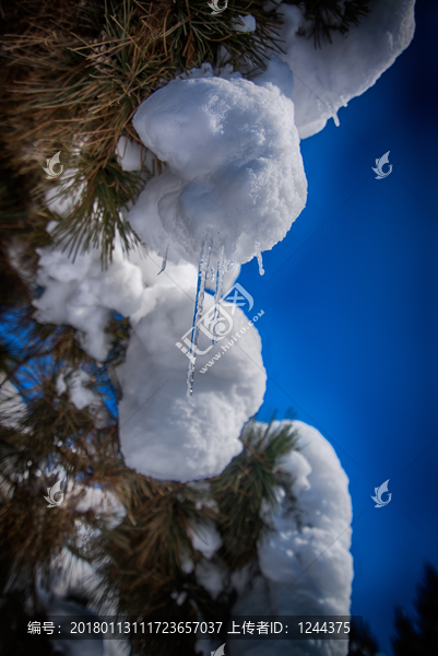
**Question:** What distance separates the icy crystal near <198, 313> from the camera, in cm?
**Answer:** ~32.3 centimetres.

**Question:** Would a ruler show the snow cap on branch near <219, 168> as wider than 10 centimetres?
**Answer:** Yep.

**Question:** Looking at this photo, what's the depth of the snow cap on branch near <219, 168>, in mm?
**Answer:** ~282 millimetres.

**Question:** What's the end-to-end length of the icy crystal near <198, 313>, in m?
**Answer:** ~0.132 metres.

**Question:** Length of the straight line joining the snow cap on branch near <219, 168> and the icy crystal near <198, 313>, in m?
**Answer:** ~0.120 metres.

